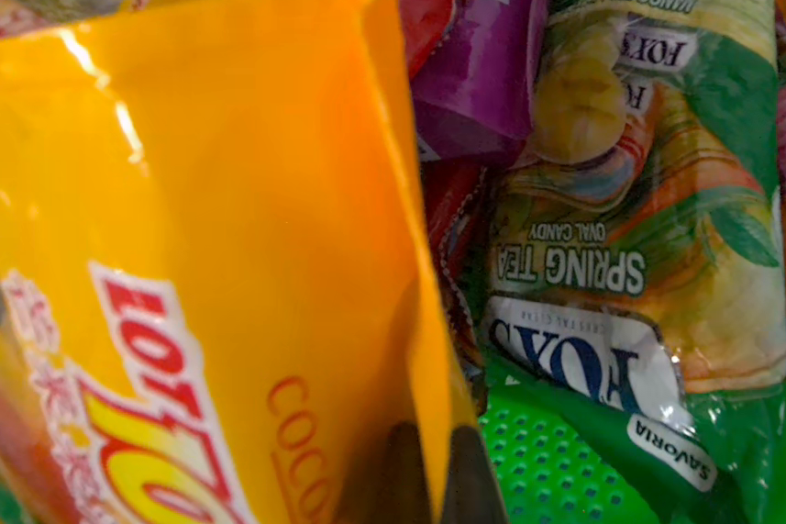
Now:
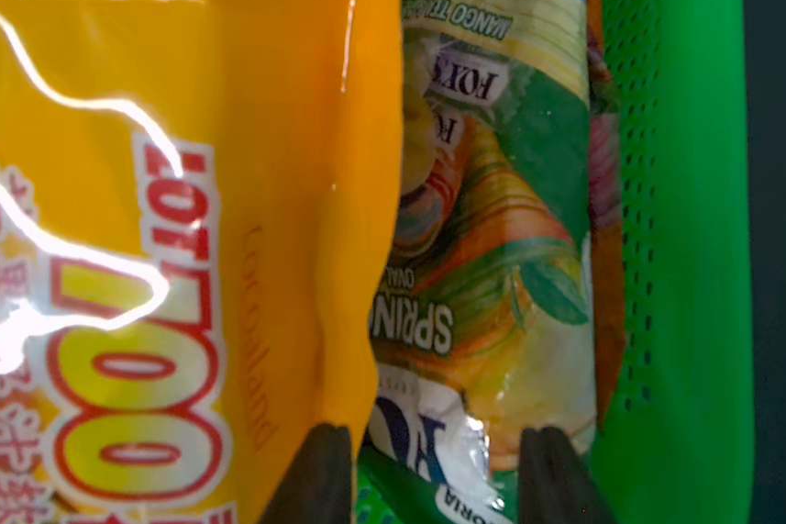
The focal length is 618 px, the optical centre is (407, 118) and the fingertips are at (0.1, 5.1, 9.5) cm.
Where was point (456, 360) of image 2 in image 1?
[648, 298]
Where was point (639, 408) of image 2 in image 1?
out of view
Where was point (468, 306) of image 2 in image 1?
[659, 249]
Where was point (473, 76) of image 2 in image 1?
[661, 47]
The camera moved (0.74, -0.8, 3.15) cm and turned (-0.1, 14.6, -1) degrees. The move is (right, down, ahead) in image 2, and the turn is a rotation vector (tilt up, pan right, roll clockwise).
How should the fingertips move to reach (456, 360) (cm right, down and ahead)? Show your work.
Same point in image 1: (648, 298)
Lens distortion: small
With the camera's turn undone = (648, 298) rotated by (0.1, -14.6, 1) degrees = (477, 288)
Shift in y = 288 - 360 = -72 px
Pixels from centre = 288 - 118 = 170 px
Depth = (focal length · move down - pixels from centre · move ahead) / shift = (618 · (-0.8) - 170 · 3.15) / (-72) = (-494.4 - 535.5) / (-72) = -1029.9 / (-72) = 14.3 cm
Right of the camera ≈ 1.1 cm
Down from the camera ≈ 5.2 cm
From the fingertips = (right, down, depth) - fingertips = (1.1, 5.2, 14.3) - (0.1, 5.1, 9.5) = (1.0, 0.1, 4.8) cm
Would the fingertips close on that exact spot? no
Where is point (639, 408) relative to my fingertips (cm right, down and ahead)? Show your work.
Same point in image 1: out of view, so can't triangulate
Depth ≈ 13.9 cm
Right of the camera ≈ 5.2 cm
Down from the camera ≈ 6.1 cm
From the fingertips = (right, down, depth) - fingertips = (5.2, 6.1, 13.9) - (0.1, 5.1, 9.5) = (5.1, 1.0, 4.4) cm
Would the fingertips close on that exact spot? no
